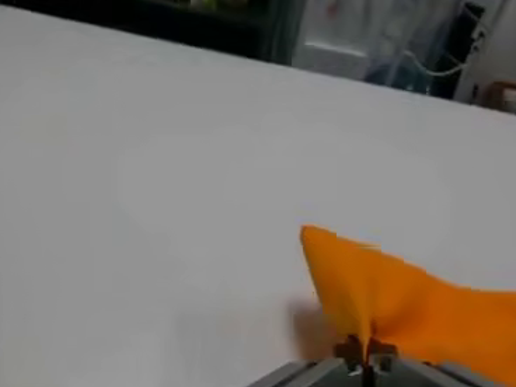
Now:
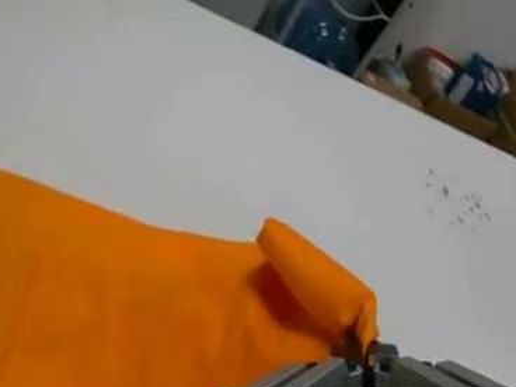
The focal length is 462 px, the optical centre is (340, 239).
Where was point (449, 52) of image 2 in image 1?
out of view
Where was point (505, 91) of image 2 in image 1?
out of view
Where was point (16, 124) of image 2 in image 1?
[430, 199]
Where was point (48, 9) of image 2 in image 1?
[385, 126]
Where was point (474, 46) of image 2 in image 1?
out of view
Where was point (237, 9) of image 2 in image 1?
hidden
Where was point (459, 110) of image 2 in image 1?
out of view
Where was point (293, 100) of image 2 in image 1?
out of view
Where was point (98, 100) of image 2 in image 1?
[448, 175]
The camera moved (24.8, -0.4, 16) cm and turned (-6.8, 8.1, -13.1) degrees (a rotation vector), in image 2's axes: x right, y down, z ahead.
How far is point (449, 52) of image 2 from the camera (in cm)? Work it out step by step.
Same point in image 1: out of view, so can't triangulate
Depth ≈ 220.3 cm
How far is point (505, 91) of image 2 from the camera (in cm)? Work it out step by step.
Same point in image 1: out of view, so can't triangulate
Depth ≈ 216.3 cm
